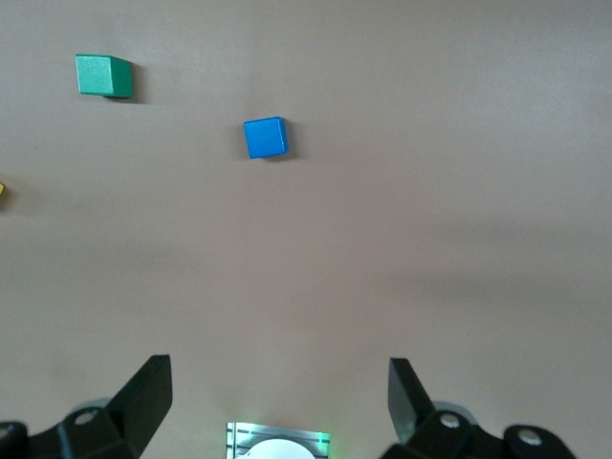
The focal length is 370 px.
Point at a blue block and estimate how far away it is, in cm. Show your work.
Location: (266, 134)
Edge pixels: (247, 141), (285, 134)
Size in the image = sqrt((285 - 247)^2 + (141 - 134)^2) = 39 px
Real size: about 5.2 cm
Distance = focal length * real size / size in the image = 370 * 5.2 / 39 = 49.3 cm
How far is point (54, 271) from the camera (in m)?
0.63
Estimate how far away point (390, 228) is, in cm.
57.2
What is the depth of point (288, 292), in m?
0.61
